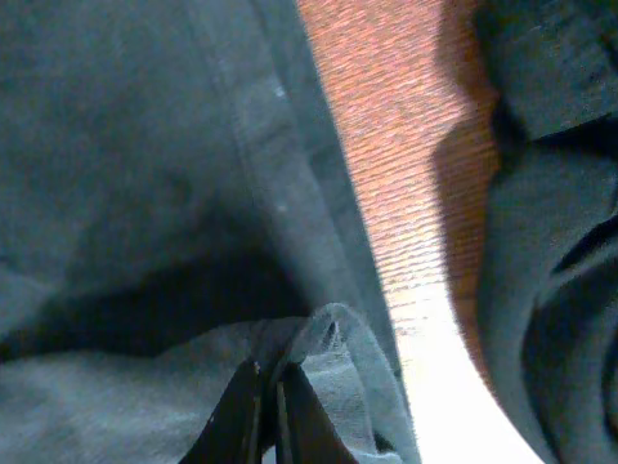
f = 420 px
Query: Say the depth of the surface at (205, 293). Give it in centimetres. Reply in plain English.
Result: About 17.2 centimetres from the camera.
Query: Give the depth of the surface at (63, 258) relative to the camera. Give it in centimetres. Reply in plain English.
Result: 17.1 centimetres or so.
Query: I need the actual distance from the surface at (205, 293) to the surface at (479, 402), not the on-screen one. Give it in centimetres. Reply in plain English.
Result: Approximately 12.1 centimetres.
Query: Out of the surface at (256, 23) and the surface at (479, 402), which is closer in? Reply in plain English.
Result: It's the surface at (256, 23).
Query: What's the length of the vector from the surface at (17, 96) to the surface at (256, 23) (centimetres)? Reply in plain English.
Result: I get 10.4 centimetres.
